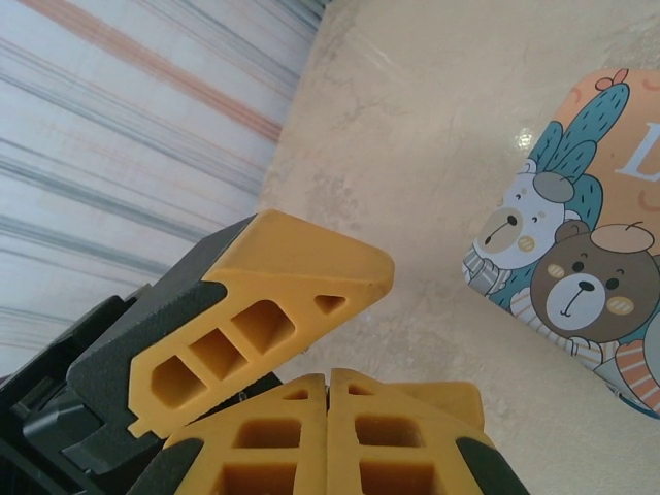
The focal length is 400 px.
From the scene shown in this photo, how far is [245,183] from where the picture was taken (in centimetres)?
71.2

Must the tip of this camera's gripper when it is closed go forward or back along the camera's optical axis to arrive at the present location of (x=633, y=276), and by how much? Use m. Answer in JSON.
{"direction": "forward", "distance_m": 0.067}

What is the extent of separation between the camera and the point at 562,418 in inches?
8.94

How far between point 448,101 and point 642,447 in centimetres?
30.6

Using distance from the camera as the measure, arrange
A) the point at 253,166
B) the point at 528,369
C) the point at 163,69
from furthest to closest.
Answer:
the point at 253,166 → the point at 163,69 → the point at 528,369

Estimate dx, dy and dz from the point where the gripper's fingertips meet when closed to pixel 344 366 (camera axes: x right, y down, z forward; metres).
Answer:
(0.011, 0.077, 0.283)

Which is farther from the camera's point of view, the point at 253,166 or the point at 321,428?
the point at 253,166

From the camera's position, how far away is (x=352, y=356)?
374 mm

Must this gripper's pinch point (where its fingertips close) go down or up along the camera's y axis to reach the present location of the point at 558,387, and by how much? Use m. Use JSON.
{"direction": "down", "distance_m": 0.047}

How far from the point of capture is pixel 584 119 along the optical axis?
0.647ft

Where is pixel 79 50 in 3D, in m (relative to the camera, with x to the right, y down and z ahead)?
(-0.354, -0.276, 0.560)

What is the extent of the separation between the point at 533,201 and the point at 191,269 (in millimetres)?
179

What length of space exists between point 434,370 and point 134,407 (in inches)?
10.14

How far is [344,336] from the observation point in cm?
39.2

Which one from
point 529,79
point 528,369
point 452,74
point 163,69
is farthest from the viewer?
point 163,69

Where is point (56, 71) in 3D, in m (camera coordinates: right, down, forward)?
(-0.379, -0.240, 0.548)

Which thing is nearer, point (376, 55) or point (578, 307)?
point (578, 307)

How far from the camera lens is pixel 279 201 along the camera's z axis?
595 mm

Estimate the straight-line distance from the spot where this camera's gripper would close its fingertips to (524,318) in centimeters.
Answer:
13.1

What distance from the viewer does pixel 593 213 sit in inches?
7.07

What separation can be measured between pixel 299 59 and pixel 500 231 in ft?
2.132

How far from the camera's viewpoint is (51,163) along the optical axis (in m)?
0.554

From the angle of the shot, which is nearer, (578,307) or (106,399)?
(106,399)

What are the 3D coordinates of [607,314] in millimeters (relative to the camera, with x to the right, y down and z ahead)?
(113, 28, 163)

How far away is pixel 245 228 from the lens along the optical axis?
93 millimetres

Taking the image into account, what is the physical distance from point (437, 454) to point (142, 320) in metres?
0.057

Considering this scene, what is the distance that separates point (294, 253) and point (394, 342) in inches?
10.78
